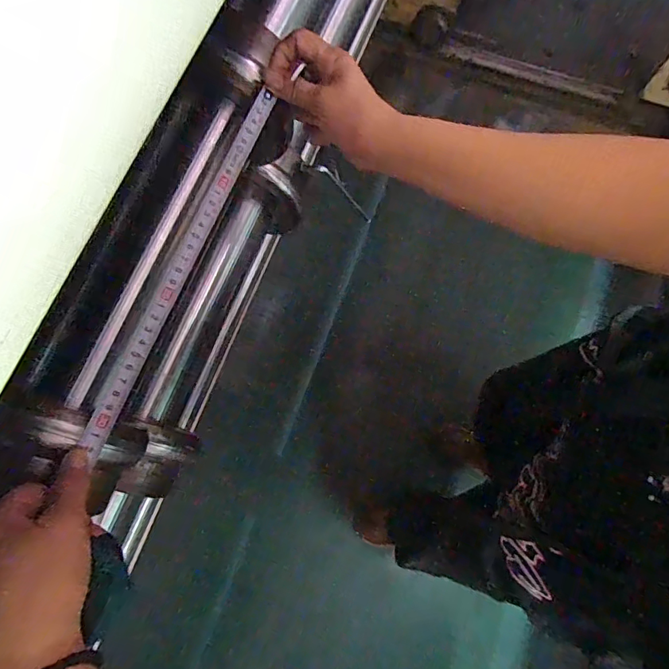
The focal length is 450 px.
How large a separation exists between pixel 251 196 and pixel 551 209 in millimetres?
328

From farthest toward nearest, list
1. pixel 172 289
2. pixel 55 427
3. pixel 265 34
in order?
1. pixel 265 34
2. pixel 172 289
3. pixel 55 427

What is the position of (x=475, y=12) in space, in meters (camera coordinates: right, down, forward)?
(0.413, -0.944, 1.326)

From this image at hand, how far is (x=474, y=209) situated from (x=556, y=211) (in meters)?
0.061

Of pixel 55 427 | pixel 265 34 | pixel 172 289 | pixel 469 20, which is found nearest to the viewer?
pixel 55 427

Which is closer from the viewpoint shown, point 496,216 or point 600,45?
point 496,216

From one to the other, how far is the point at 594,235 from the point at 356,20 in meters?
0.816

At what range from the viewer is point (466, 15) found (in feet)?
4.365

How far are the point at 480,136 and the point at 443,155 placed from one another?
3.0cm

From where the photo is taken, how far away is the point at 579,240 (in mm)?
345

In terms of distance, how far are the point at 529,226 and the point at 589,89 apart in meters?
1.327

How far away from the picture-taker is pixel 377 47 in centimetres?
139.1

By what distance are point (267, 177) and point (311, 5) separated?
565mm

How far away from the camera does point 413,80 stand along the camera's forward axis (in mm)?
1455

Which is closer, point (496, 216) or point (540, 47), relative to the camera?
point (496, 216)

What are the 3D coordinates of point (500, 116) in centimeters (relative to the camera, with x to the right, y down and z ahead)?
(54.5, -71.8, 148.6)

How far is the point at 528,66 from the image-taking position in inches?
54.88

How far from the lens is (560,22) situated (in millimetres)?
1378

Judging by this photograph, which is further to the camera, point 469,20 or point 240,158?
point 469,20

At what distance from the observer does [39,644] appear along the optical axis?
0.217 meters

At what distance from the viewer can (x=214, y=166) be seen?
394 mm

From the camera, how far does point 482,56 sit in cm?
137.7

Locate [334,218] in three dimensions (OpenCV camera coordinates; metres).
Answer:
(0.000, -0.144, 0.561)
